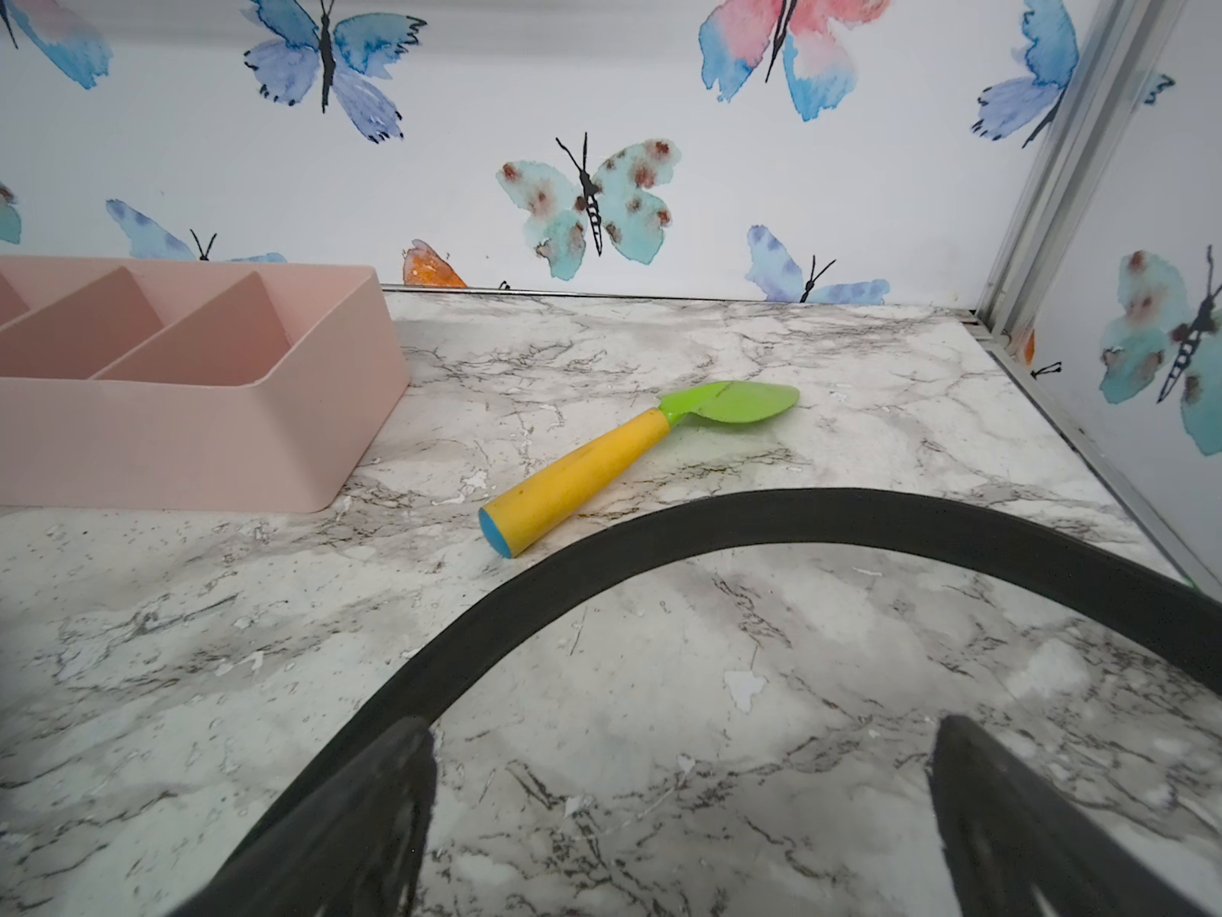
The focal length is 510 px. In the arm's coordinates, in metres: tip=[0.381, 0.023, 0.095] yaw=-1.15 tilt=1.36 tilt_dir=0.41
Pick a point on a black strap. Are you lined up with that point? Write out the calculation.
Black strap: pixel (495, 625)
Where the gripper would land, going straight down: (657, 893)
Error right in the image ≈ -0.063 m
Error up in the image ≈ 0.071 m
Image right, in the arm's axes = (cos(yaw), sin(yaw)) = (cos(-1.15), sin(-1.15)) = (0.408, -0.913)
Image up, in the arm's axes = (-sin(yaw), cos(yaw)) = (0.913, 0.408)
Move = error right × image right + error up × image up = -0.063 × (0.408, -0.913) + 0.071 × (0.913, 0.408) = (0.039, 0.086) m
Goal = tip + move = (0.381, 0.023) + (0.039, 0.086) = (0.420, 0.109) m
Length of the move = √(0.039² + 0.086²) = 0.094 m
Lined up (within 0.02 m)? 0.094 ≥ 0.02, so no
